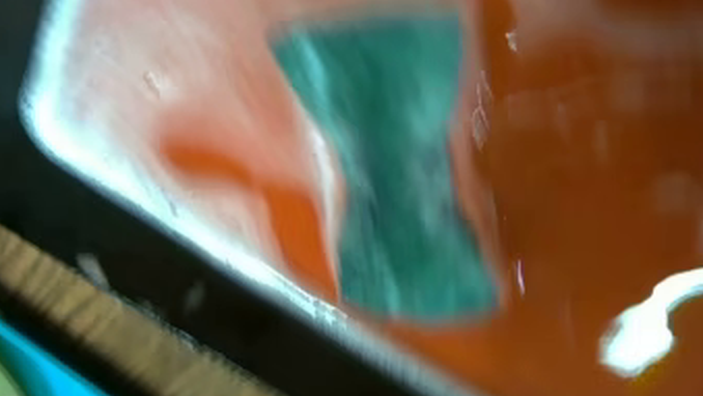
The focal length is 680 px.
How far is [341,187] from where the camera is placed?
21.1 cm

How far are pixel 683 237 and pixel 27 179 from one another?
208 mm

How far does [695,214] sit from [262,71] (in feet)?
0.434

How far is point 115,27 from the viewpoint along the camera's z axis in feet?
0.691

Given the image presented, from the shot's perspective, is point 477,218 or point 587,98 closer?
point 587,98

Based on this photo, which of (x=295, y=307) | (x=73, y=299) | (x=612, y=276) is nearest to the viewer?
(x=612, y=276)

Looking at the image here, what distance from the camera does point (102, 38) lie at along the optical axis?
0.213 meters

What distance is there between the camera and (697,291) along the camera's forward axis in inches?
7.82

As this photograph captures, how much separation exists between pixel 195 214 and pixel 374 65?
85 mm

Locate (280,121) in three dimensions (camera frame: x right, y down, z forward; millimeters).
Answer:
(-22, -24, 210)

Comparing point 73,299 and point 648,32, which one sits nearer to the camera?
point 648,32

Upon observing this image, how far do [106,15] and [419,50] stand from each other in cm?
9.9

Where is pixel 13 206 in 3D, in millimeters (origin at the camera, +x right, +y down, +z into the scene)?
(-109, 3, 216)

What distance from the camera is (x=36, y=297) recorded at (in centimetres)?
28.4

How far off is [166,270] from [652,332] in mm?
157

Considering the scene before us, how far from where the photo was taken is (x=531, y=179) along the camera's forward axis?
0.198 metres

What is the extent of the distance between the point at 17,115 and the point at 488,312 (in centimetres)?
17.0

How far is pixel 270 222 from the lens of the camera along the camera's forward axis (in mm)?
227

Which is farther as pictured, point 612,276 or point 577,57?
point 612,276

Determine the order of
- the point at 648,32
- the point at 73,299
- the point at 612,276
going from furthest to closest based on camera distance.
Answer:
the point at 73,299, the point at 612,276, the point at 648,32

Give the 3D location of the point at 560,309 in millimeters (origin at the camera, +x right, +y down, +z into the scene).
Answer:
(67, 36, 215)

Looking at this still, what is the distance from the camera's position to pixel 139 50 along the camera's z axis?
0.695 ft

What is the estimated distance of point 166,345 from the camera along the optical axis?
27.4 cm
